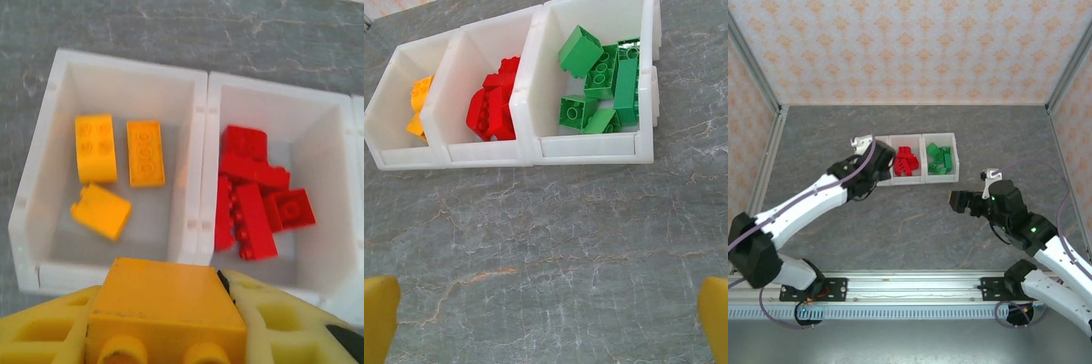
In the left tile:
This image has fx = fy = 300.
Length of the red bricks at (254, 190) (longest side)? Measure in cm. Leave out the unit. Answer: 6.3
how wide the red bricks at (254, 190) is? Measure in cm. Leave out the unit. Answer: 2.8
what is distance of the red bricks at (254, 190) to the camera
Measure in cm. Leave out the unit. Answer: 25.6
